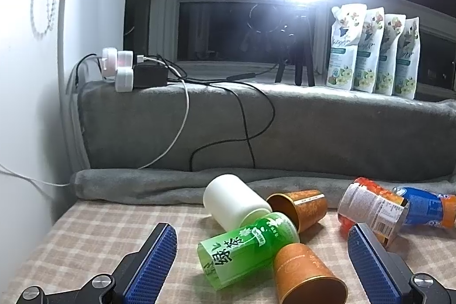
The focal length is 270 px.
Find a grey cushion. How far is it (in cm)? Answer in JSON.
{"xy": [322, 131], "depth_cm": 47.3}
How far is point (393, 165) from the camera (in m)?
0.51
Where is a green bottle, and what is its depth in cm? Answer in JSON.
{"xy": [229, 256], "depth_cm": 27.7}
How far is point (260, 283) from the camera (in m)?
0.30
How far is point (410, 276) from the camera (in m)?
0.07
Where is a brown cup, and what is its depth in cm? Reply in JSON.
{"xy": [312, 295], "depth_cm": 26.4}
